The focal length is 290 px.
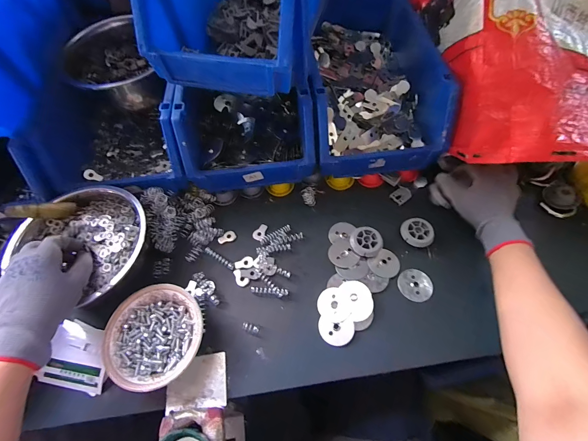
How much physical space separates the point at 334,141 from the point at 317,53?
21.0cm

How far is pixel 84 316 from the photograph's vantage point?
415mm

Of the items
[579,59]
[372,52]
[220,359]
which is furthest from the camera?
[372,52]

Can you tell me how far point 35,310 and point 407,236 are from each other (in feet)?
1.560

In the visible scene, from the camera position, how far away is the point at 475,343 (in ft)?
1.237

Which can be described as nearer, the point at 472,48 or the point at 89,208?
the point at 472,48

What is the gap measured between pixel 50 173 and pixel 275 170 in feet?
1.113

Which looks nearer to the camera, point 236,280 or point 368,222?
point 236,280

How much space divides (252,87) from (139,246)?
25.7 centimetres

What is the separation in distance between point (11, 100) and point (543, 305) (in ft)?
2.307

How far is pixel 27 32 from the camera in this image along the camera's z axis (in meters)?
0.421

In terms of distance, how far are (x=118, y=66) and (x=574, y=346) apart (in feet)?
2.332

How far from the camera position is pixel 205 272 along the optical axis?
0.440 m

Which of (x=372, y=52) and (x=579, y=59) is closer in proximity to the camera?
(x=579, y=59)

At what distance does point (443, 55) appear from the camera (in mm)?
436

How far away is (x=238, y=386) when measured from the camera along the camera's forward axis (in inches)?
14.69

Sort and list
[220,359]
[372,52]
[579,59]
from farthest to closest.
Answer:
[372,52], [579,59], [220,359]

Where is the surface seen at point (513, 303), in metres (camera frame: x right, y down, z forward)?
(0.241, 0.092, 0.330)

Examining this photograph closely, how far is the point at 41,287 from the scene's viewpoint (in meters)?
0.316

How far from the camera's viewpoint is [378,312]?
16.12 inches

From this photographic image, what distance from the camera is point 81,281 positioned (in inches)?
13.91

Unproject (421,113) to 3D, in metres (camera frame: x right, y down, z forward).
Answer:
(0.208, -0.176, 0.484)

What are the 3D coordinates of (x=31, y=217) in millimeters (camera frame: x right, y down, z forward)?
(-375, -4, 406)
